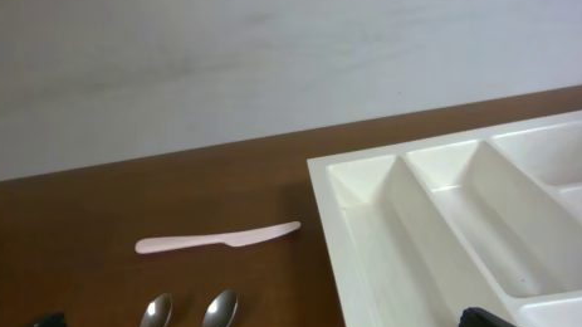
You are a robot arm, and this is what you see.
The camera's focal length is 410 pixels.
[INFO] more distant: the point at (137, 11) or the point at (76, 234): The point at (137, 11)
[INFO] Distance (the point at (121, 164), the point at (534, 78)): 63cm
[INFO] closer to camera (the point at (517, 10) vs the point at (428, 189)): The point at (428, 189)
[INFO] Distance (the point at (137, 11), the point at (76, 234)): 31cm
